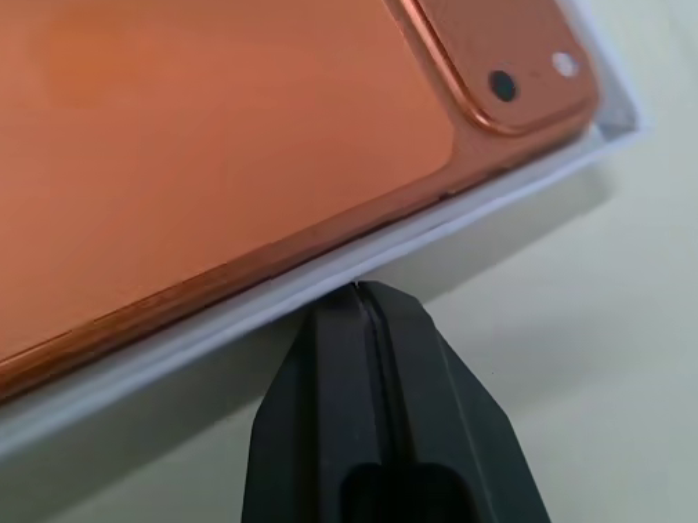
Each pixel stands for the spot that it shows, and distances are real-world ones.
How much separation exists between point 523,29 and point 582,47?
1.9cm

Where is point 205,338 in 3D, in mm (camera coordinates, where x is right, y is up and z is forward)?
(-20, -11, 75)

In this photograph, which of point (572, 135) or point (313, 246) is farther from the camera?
point (572, 135)

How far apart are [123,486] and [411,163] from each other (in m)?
0.069

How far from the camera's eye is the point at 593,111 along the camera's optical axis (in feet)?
0.400

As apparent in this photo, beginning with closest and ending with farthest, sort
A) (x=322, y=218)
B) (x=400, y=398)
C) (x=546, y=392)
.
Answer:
(x=400, y=398) → (x=322, y=218) → (x=546, y=392)

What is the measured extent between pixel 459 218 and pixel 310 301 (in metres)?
0.036

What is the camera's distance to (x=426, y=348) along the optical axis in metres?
0.072

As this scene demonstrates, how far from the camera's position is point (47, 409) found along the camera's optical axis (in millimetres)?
65

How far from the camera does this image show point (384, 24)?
0.103m

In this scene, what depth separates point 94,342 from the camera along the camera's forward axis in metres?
0.066

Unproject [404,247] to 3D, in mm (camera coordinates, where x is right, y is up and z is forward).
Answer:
(9, 2, 94)

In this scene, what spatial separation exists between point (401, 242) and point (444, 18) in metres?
0.045

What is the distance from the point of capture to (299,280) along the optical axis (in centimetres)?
8.1

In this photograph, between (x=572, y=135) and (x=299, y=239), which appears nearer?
(x=299, y=239)

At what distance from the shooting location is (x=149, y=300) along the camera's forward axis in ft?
0.231

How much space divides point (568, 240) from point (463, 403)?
79 mm

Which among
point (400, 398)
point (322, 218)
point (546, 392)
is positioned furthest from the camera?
point (546, 392)

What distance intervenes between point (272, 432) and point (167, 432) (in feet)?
0.082

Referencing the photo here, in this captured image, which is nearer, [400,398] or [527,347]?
[400,398]

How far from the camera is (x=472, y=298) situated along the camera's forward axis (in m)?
0.109

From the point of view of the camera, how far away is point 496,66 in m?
0.106

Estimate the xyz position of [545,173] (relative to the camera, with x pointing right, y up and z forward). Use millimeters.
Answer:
(40, 18, 114)
